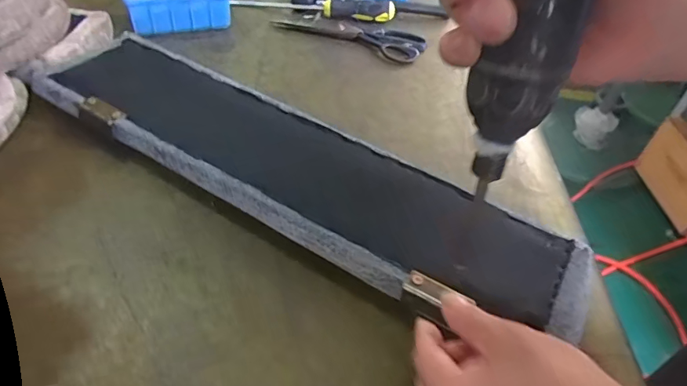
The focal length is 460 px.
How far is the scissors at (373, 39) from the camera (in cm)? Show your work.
Opposite edges: (272, 21), (418, 57)
Actual span across the line of sight ≈ 21.8 cm
Span in pixels = √((418 − 272)² + (57 − 21)²) = 150 px
Depth = focal length × actual span ÷ span in pixels = 460 × 21.8 ÷ 150 = 66.9 cm
